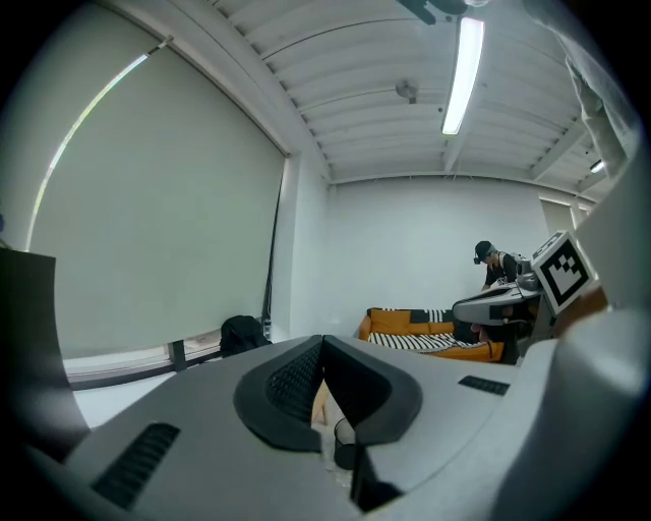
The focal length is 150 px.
depth to the surface at column 454, row 225 (meters)	1.8
range delta the surface at column 365, row 241 minus the surface at column 211, row 354 (meters)	1.4
camera-to-surface at column 329, row 186 distance (meters)	2.5
the surface at column 371, row 334 depth value (meters)	1.7
depth of the surface at column 368, row 174 (meters)	2.2
the surface at column 364, row 224 depth (from camera) (meters)	2.3
